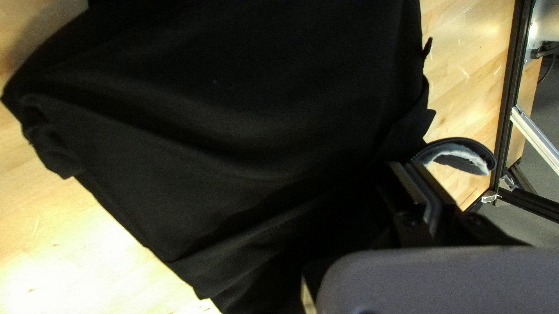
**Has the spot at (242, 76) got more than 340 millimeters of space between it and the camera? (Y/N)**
N.

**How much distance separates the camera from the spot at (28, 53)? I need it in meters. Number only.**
0.205

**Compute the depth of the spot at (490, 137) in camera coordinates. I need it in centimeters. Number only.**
68.9

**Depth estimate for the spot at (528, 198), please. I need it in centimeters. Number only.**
74.2

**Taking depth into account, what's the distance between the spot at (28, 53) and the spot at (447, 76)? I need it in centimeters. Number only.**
54.0

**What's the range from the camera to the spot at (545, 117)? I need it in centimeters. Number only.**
76.2

